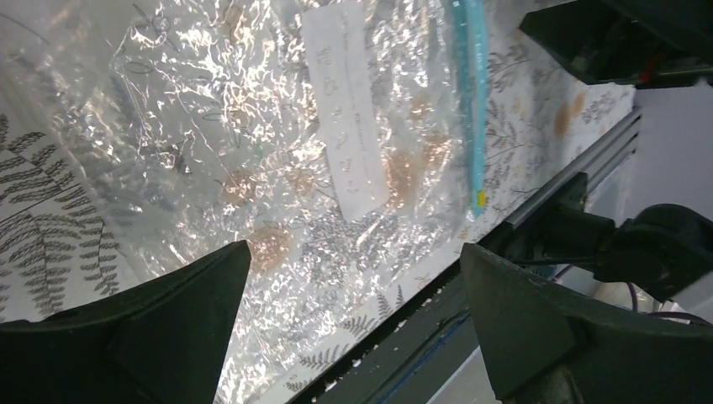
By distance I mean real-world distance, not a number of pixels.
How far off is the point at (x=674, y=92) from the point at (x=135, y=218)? About 70.9 centimetres.
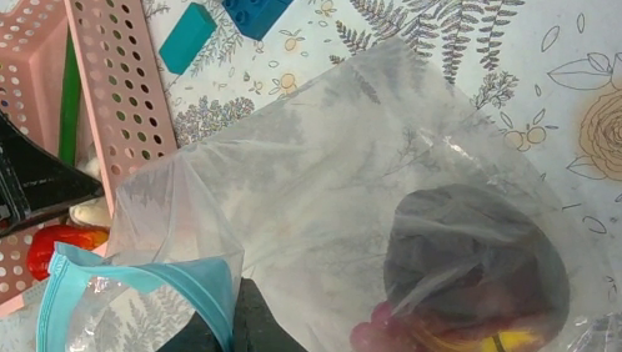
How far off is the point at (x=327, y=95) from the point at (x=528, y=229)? About 14.5 centimetres.
